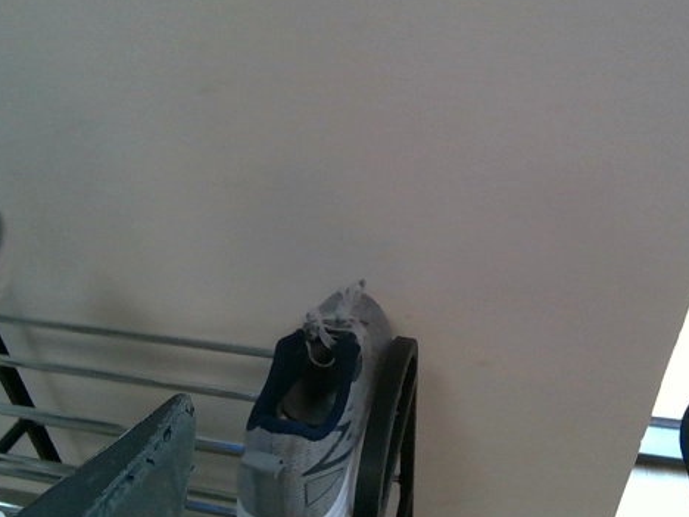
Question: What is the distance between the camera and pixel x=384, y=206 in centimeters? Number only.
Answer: 54.1

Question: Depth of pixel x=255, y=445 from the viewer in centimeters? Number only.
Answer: 35.3

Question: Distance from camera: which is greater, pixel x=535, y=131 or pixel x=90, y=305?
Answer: pixel x=90, y=305

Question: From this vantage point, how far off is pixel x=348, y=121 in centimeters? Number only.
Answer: 51.2

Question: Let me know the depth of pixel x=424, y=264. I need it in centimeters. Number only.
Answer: 55.9

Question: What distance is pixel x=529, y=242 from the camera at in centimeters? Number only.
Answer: 52.5

